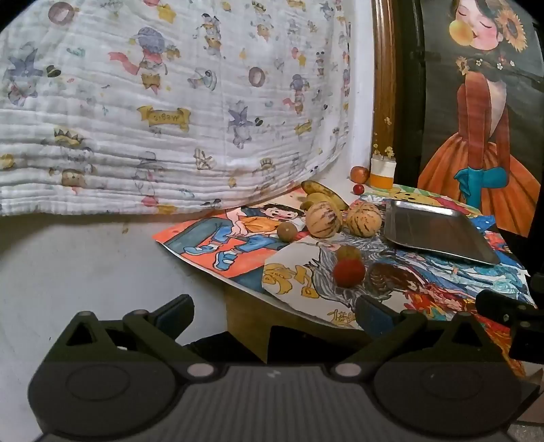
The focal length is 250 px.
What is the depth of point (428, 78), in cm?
75.5
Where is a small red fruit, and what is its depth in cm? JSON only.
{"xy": [357, 188], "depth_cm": 65.1}
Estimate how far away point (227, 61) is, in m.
0.300
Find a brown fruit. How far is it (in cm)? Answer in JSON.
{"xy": [286, 231], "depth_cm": 33.4}
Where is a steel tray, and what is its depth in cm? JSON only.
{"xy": [438, 234], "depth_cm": 40.2}
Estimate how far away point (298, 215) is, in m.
0.465
